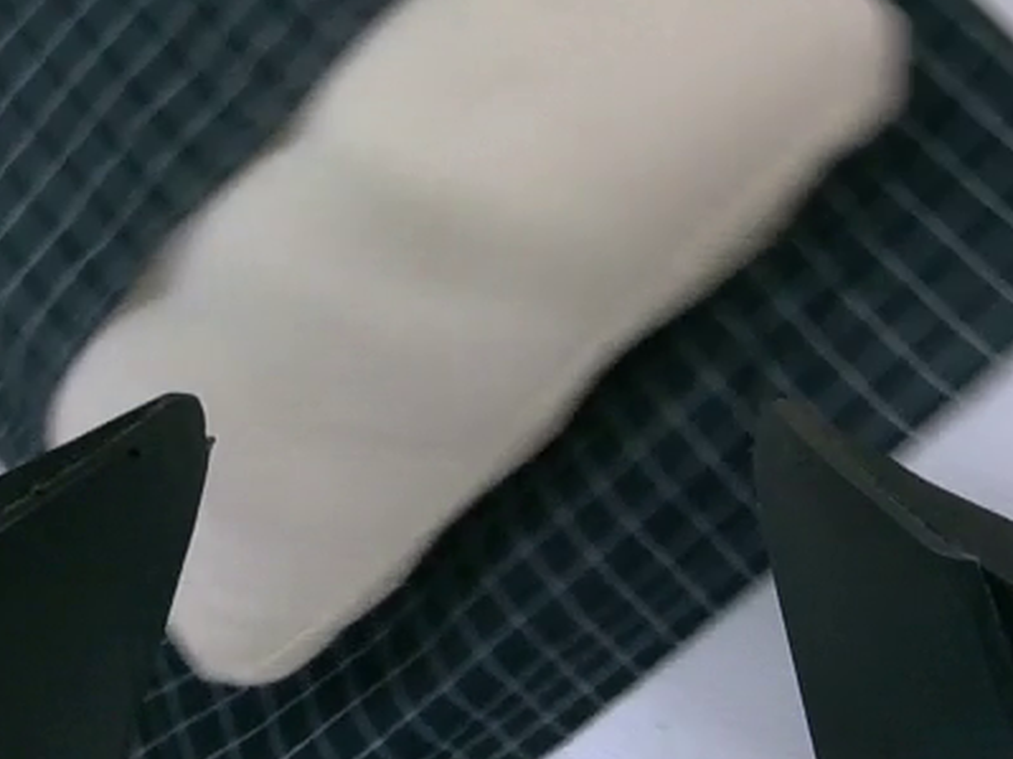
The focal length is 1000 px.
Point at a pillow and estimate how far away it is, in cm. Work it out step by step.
Position in the image: (519, 224)
Opposite edges: (306, 103), (592, 384)
Size in the image = sqrt((592 - 306)^2 + (384 - 103)^2) = 401 px
Real size: about 11.7 cm
Depth = focal length * real size / size in the image = 1000 * 11.7 / 401 = 29.2 cm
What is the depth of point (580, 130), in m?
0.27
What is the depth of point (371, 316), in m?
0.29
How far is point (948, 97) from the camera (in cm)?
31.0
